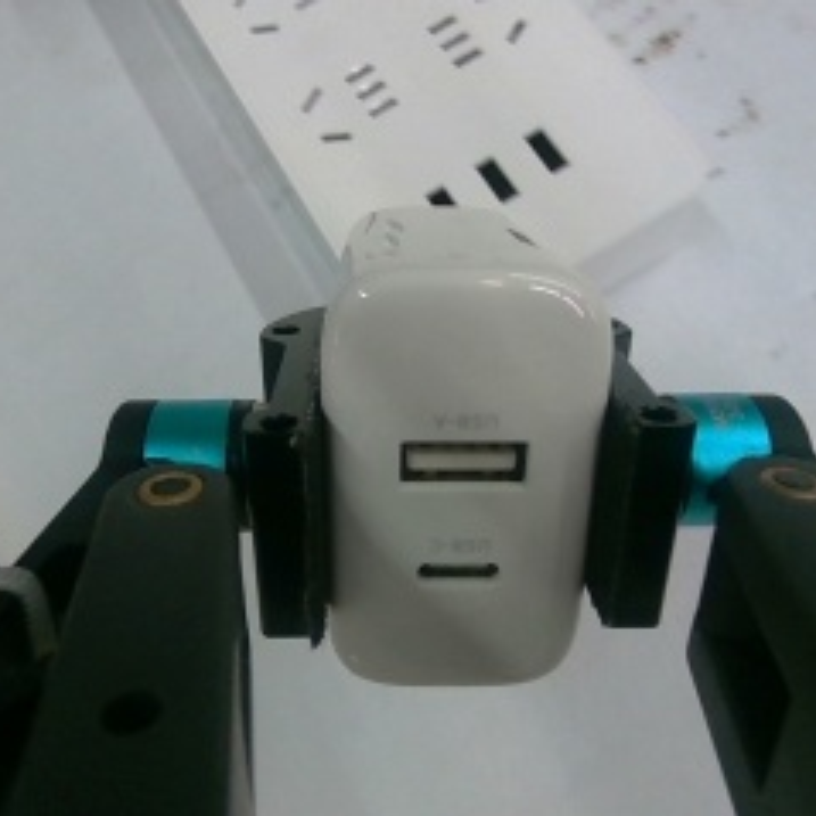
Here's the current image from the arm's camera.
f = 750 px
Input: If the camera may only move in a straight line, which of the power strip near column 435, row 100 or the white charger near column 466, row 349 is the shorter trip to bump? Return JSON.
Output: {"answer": "the white charger"}
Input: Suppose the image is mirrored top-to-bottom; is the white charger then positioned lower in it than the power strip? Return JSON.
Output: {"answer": "no"}
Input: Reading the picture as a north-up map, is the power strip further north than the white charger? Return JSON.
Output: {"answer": "yes"}
